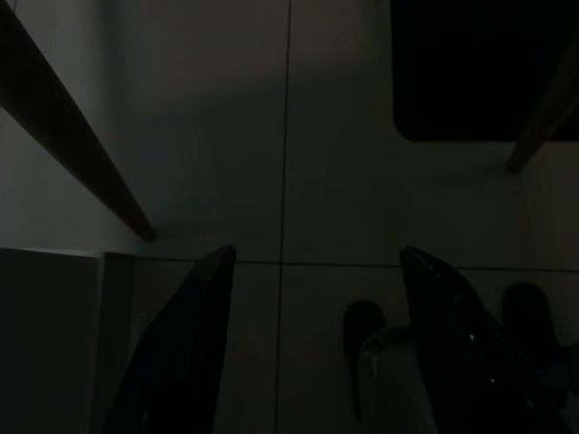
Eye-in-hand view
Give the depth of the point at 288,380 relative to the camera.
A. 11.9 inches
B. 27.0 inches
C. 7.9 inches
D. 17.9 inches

B

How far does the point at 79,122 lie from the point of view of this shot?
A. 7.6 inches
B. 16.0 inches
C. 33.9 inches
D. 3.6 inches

B

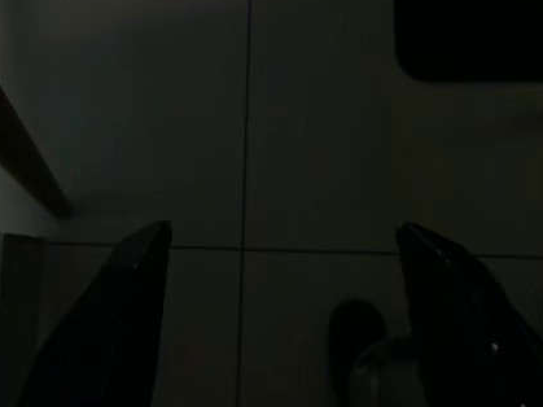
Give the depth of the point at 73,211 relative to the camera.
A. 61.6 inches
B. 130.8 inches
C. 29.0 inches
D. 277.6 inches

C

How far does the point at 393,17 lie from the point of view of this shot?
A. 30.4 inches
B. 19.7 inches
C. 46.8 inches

A

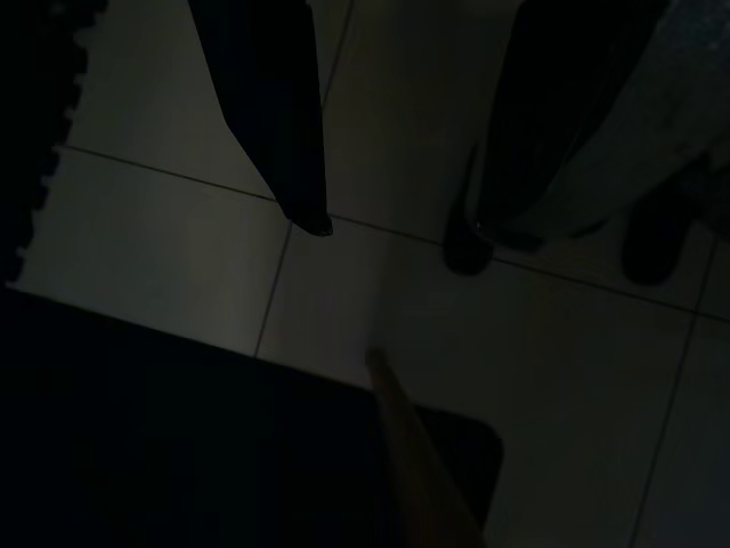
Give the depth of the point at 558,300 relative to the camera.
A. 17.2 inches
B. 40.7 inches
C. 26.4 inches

C

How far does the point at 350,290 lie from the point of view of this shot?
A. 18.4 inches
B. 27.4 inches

B

